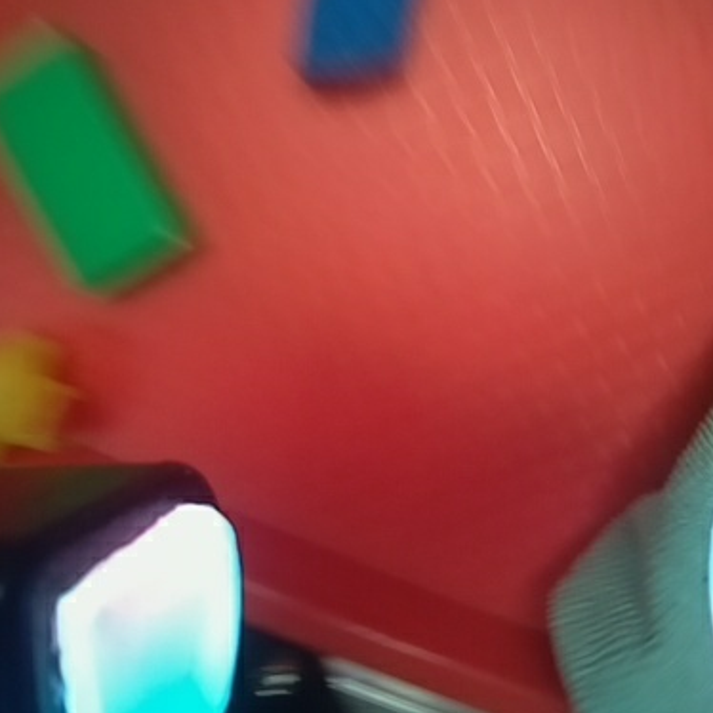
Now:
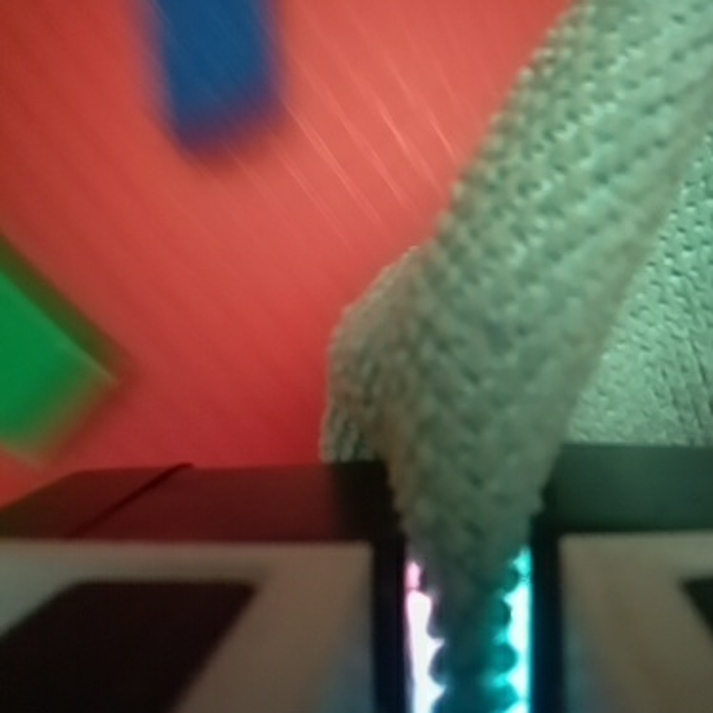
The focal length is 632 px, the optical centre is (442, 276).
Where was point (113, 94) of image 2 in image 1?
[264, 24]
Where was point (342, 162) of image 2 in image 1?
[442, 136]
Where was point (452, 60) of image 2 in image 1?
[566, 71]
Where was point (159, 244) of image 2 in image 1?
[266, 164]
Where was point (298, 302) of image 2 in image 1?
[369, 247]
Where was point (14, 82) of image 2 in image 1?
out of view
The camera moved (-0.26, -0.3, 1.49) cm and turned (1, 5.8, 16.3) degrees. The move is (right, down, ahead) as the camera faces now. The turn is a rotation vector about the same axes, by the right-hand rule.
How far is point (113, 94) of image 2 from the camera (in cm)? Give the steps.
In image 1: (264, 24)
Lens distortion: too large to triangulate
Depth ≈ 14.7 cm
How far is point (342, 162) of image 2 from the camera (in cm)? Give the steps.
In image 1: (442, 136)
Lens distortion: small
Corrected for the turn = (442, 136) rotated by (-1, -5.8, -16.3) degrees = (341, 161)
Disparity in x = 341 − 342 = -1 px, too small to triangulate
Depth ≈ 15.5 cm
